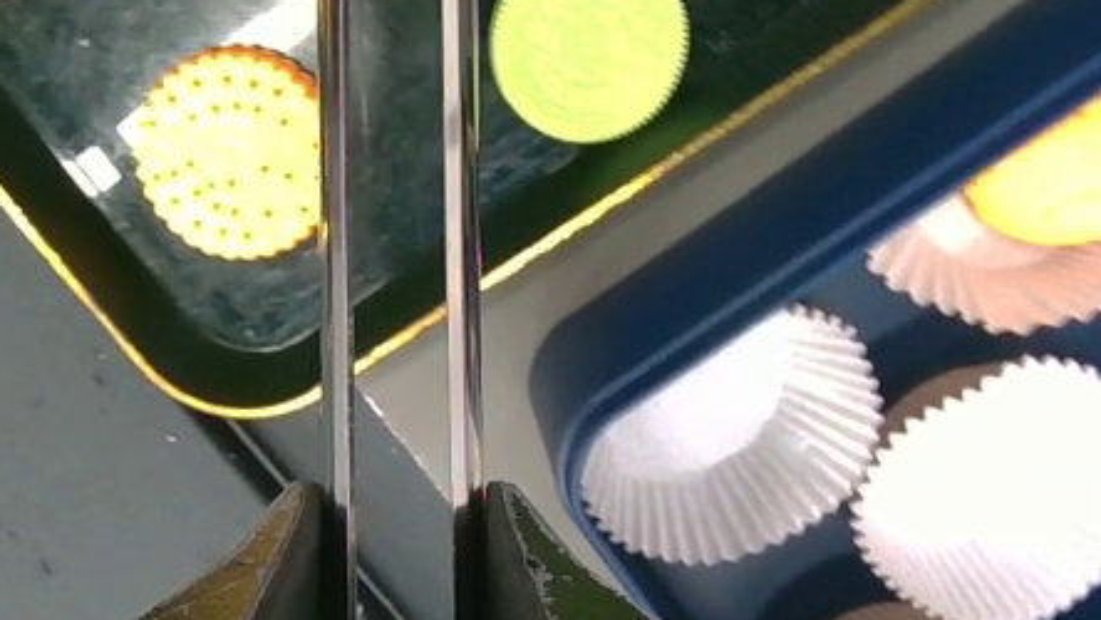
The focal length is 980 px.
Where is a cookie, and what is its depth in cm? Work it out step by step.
Location: (231, 150)
Edge pixels: (221, 48), (230, 259)
Span in pixels = sqrt((230 - 221)^2 + (259 - 48)^2) = 211 px
True span: about 4.8 cm
Depth = focal length * true span / span in pixels = 980 * 4.8 / 211 = 22.3 cm
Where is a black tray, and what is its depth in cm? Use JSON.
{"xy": [13, 70], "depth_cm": 22.5}
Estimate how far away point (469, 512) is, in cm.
13.5
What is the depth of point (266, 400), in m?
0.239
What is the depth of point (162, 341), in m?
0.241
